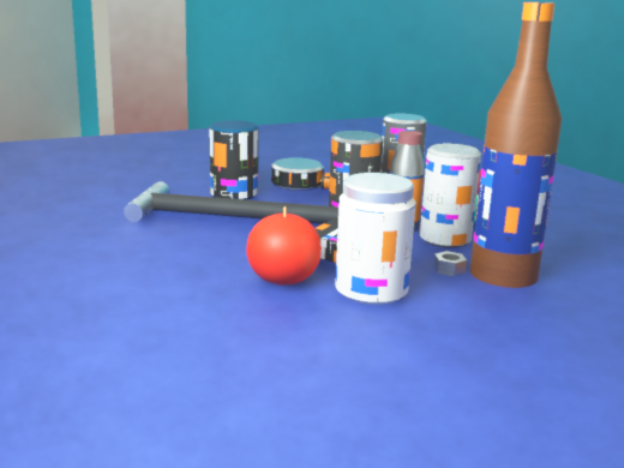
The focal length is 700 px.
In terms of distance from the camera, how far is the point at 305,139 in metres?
1.47

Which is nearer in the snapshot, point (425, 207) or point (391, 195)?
point (391, 195)

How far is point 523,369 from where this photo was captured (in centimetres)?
61.8

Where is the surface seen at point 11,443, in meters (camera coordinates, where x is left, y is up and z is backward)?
(0.213, -0.148, -0.493)

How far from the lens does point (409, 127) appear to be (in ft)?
3.44

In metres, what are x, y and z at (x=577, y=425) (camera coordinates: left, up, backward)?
(-0.202, -0.146, -0.543)

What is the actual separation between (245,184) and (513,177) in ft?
1.41

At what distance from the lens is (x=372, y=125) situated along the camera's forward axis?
1.64m

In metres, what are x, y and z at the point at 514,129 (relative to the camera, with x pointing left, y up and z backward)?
(-0.209, 0.109, -0.726)

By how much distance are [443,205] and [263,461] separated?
47.3 cm

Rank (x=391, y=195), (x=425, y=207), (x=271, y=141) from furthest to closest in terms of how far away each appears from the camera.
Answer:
(x=271, y=141) → (x=425, y=207) → (x=391, y=195)

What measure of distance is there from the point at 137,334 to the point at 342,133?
472 millimetres

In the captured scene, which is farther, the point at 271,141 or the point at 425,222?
the point at 271,141

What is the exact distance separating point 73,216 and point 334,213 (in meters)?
0.36

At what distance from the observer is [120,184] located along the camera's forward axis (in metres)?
1.11

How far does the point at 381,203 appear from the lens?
2.255 ft

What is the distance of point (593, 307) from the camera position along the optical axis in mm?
741

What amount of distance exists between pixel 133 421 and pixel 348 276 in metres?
0.28

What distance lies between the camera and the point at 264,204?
37.72 inches

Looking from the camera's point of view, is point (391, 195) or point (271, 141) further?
point (271, 141)

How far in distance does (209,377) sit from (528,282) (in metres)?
0.39

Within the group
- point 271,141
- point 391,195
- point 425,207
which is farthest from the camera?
point 271,141

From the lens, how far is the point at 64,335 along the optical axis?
641 mm
